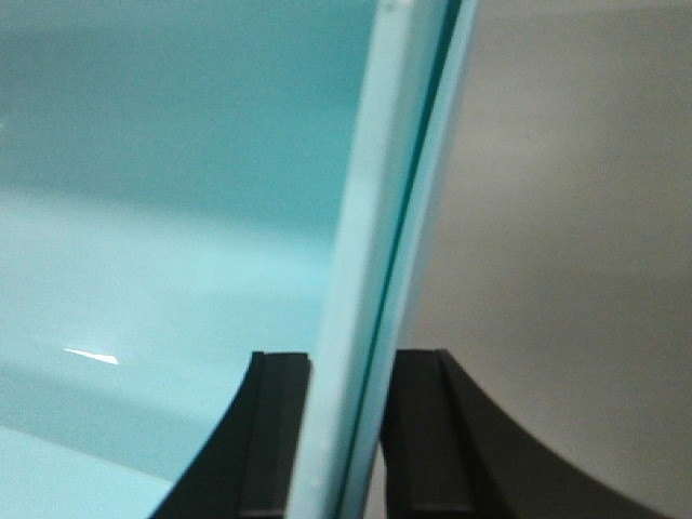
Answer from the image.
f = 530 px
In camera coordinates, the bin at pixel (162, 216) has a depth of 20.8 centimetres.
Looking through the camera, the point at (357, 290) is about 9.8 centimetres away.
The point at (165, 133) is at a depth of 21.5 centimetres.
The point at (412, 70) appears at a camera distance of 9.6 centimetres.
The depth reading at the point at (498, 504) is 6.6 centimetres.
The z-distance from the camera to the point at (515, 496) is 6.6 centimetres.
